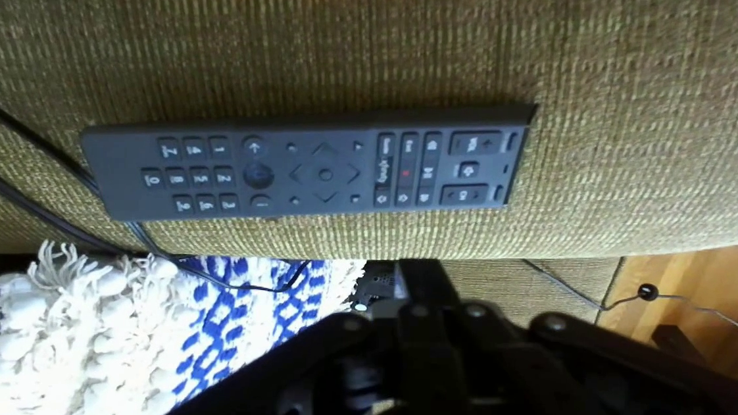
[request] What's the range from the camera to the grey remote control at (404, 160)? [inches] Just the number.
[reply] 7.6
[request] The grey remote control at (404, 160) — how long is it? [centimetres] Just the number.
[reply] 16.9
